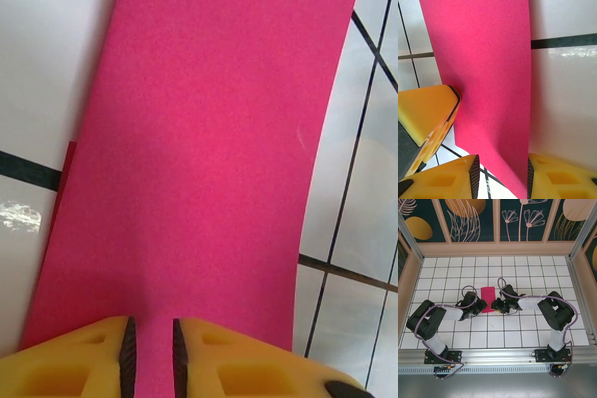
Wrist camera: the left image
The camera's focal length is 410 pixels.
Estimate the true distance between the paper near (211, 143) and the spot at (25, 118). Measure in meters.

approx. 0.050 m

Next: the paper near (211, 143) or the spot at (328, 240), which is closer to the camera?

the paper near (211, 143)

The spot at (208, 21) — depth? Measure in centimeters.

approx. 10.2 cm

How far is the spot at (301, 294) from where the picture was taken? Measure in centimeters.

approx. 17.2 cm

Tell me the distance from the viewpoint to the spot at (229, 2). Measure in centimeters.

approx. 10.7 cm

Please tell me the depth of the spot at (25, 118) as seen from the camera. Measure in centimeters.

approx. 7.1 cm

